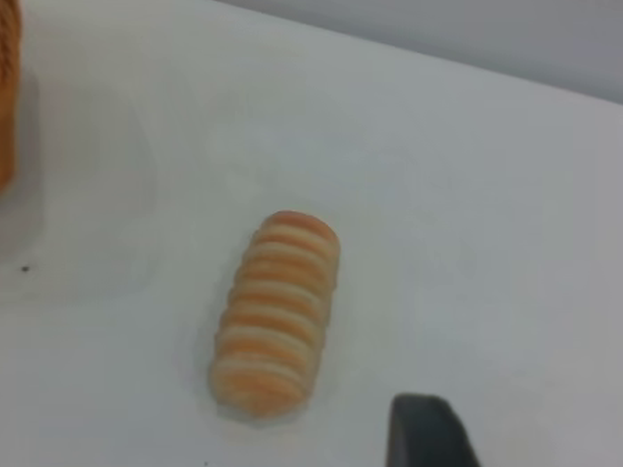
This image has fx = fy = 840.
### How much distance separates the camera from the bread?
About 504 millimetres from the camera.

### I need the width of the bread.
63 millimetres or so.

